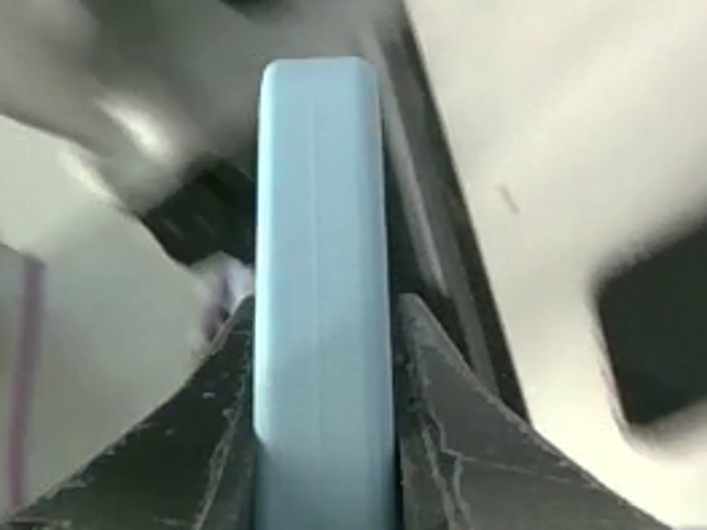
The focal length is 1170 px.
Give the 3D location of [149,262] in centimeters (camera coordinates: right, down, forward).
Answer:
(-11.9, -0.2, 67.9)

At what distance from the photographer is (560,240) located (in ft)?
1.493

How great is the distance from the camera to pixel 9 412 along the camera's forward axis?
73.4 centimetres

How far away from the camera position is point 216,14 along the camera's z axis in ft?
0.776

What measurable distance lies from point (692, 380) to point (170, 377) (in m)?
0.315

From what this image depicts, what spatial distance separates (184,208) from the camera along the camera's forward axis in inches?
17.78

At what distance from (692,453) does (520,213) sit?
13.3cm

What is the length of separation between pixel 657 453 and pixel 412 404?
0.992 feet

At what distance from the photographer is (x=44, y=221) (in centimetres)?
26.3

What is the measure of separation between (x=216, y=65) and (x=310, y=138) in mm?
131

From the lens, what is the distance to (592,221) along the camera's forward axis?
446 mm

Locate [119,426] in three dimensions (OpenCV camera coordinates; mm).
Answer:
(-127, 86, 636)

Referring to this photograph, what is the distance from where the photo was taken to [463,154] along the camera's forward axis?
1.691 feet

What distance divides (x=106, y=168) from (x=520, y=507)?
7.42 inches

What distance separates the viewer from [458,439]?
0.096 meters

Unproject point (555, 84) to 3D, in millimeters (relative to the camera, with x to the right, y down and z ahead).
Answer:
(85, -77, 490)

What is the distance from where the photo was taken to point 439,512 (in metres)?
0.081
